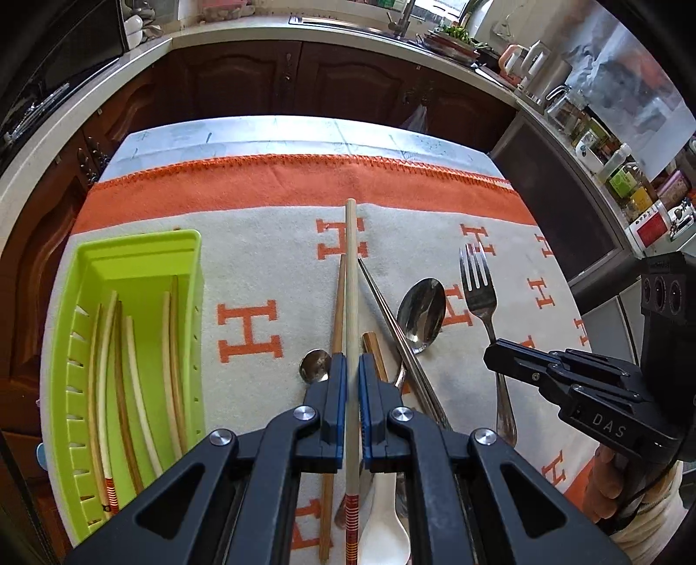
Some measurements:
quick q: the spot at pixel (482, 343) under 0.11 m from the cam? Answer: no
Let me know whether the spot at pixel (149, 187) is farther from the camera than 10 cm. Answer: yes
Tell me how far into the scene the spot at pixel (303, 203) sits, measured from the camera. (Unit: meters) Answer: 0.248 m
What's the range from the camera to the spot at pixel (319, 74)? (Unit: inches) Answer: 21.0 in
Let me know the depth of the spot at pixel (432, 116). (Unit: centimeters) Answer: 69.3 cm
